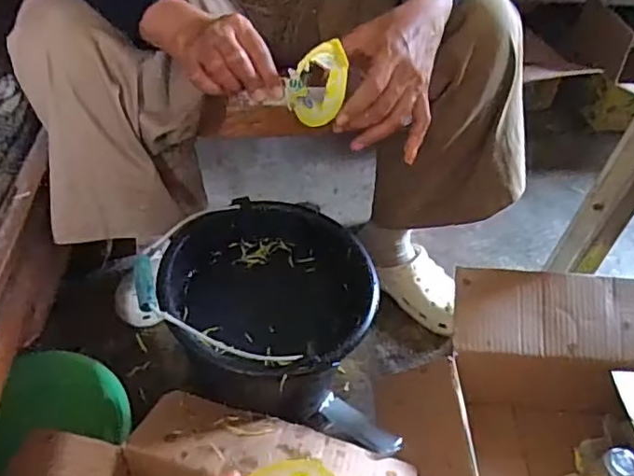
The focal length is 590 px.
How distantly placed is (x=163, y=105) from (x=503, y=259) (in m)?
0.69

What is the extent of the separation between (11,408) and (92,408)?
95mm

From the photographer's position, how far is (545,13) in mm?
1417

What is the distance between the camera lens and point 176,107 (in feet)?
2.39

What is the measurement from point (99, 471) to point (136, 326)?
1.049ft

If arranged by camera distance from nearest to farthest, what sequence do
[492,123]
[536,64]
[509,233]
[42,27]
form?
[42,27]
[492,123]
[509,233]
[536,64]

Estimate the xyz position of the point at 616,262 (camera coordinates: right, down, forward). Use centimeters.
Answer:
(56.5, 4.7, 113.2)

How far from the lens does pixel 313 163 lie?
126.3 centimetres

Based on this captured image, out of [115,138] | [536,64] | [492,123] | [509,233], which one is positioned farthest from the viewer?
[536,64]

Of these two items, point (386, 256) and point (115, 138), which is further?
point (386, 256)

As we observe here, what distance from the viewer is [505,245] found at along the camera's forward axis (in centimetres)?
112.7

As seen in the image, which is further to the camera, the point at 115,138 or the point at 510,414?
the point at 510,414

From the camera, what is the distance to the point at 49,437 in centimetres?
67.0

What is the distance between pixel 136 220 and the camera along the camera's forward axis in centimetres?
76.3

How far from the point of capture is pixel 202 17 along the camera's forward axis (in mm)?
611

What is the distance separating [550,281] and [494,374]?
15.2cm

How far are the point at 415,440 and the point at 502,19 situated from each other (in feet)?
1.68

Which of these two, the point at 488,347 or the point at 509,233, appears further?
the point at 509,233

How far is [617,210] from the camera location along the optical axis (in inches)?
31.01

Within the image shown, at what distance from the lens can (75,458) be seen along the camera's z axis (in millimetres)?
641

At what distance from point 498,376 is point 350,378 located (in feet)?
0.70

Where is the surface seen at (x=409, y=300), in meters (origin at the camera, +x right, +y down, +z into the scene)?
(0.151, 0.101, 0.972)

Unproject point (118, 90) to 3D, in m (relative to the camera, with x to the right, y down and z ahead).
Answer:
(-0.225, -0.168, 0.672)
